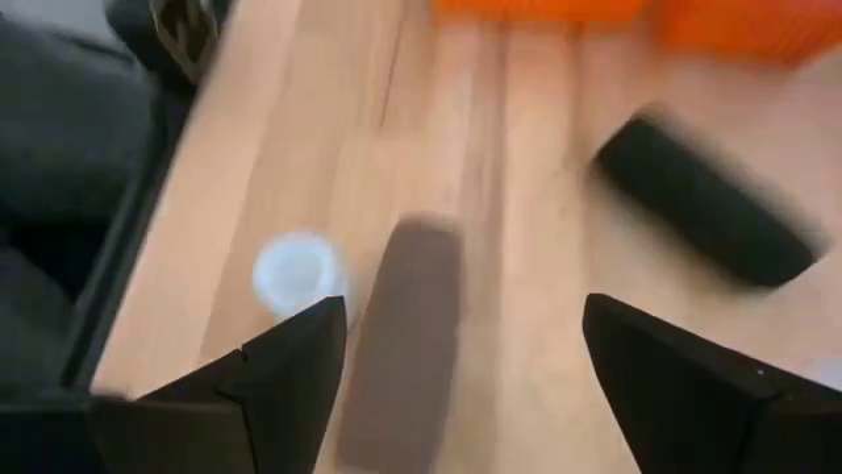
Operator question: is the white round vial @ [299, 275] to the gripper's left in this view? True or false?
true
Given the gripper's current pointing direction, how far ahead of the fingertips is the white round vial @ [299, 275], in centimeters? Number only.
4.3
